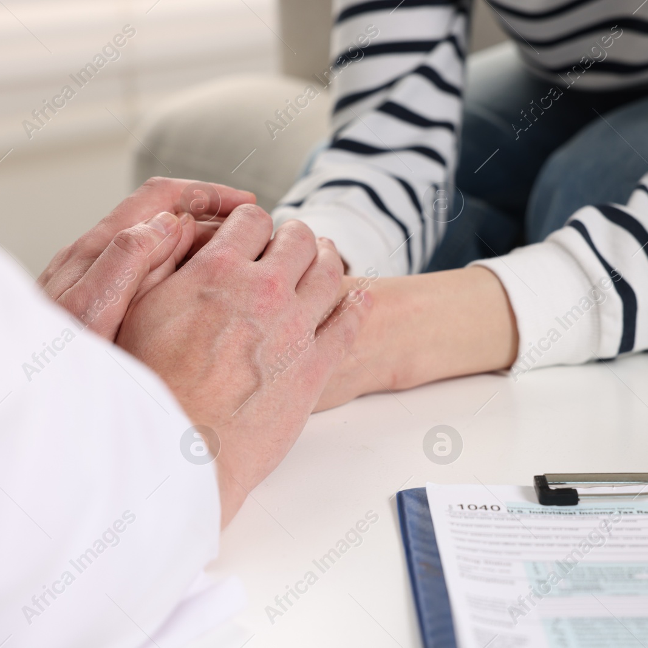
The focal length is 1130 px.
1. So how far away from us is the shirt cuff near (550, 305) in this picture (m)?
I'd say 0.714 meters.
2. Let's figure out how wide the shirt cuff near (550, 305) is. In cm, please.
Probably around 8.0 centimeters.
